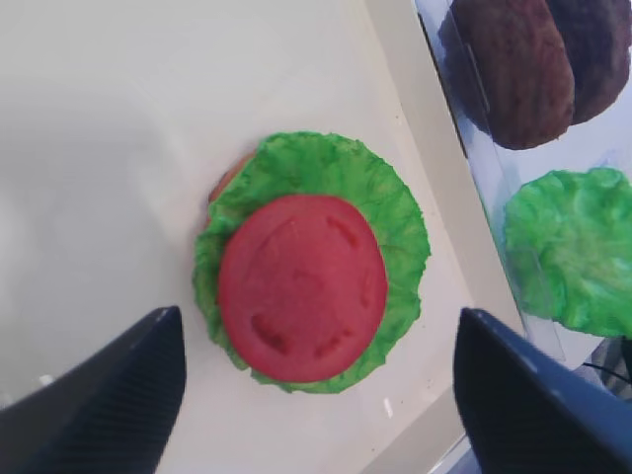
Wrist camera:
Please identify which of the spot at pixel 160,424 and the spot at pixel 381,143 is nearest the camera.
(1) the spot at pixel 160,424
(2) the spot at pixel 381,143
1
Length of the straight line joining the spot at pixel 251,124 and the spot at pixel 58,447?
(1) 0.099 meters
(2) 0.175 meters
(3) 0.031 meters
(4) 0.056 meters
2
Depth estimate for the spot at pixel 58,447, please.
(1) 0.043 meters
(2) 0.065 meters
2
Need to know the nearer one: the spot at pixel 251,124 or the spot at pixel 596,235.
(1) the spot at pixel 251,124
(2) the spot at pixel 596,235
1
I want to know how far the spot at pixel 7,208 is from the spot at pixel 160,424.
(1) 0.208 meters
(2) 0.112 meters
2
Does the spot at pixel 279,305 fall at a range of less than 0.1 meters from the camera?
(1) No
(2) Yes
1
What's the z-distance of the spot at pixel 7,208 from the camera?
(1) 0.318 meters
(2) 0.092 meters
(3) 0.172 meters
(4) 0.050 meters
3
Work out how far the spot at pixel 279,305 is from the spot at pixel 596,235.
(1) 0.218 meters
(2) 0.080 meters
(3) 0.132 meters
1
